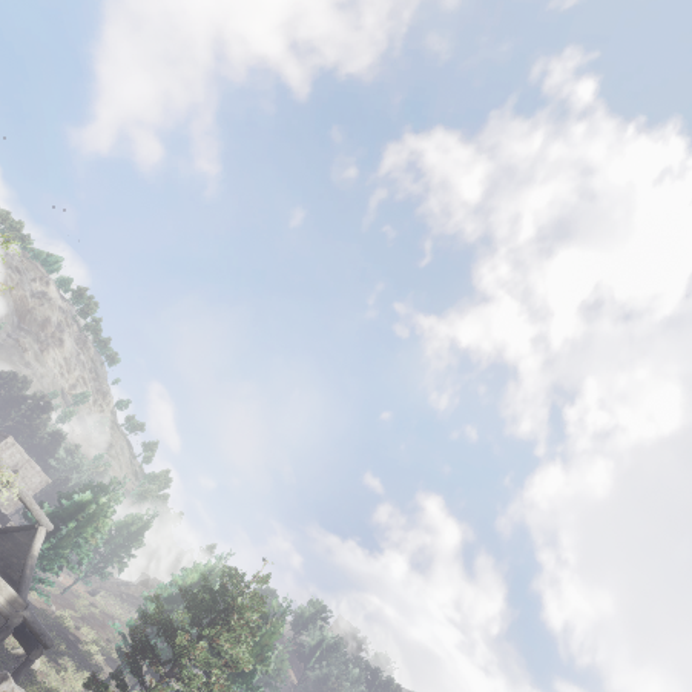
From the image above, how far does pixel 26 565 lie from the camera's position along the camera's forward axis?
73.0 feet

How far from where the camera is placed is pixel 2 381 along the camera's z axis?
259ft

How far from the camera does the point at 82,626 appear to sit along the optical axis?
4417 cm

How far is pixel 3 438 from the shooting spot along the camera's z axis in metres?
46.1

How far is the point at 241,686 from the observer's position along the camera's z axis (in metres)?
28.4

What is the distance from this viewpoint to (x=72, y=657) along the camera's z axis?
121 ft

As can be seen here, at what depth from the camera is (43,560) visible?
2945 cm

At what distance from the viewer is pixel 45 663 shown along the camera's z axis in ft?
103

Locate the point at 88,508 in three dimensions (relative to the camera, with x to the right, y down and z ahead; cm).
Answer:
(-1678, 1102, 3264)

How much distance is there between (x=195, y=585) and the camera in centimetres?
3730

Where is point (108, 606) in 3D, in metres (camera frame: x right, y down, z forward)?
(-32.21, 36.27, 66.44)

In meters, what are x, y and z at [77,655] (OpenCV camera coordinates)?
(-20.75, 24.49, 37.67)
